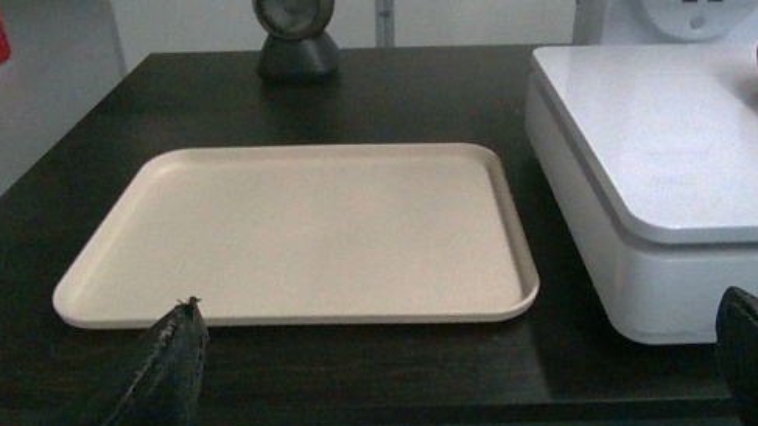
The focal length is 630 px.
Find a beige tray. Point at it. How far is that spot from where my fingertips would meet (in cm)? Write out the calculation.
Where the fingertips would meet: at (456, 329), depth ≈ 10.0 cm
Beige tray: at (294, 235), depth ≈ 46.3 cm
Ahead = object depth − fingertip depth = 46.3 − 10.0 = 36.3 cm
Right of the fingertips ≈ -8.7 cm
Down from the fingertips ≈ 1.2 cm
Total distance = √(ahead² + right² + down²) = √(36.3² + (-8.7)² + 1.2²) = 37.3 cm
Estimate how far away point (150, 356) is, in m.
0.084
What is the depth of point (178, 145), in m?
0.604
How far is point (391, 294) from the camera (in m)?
0.400
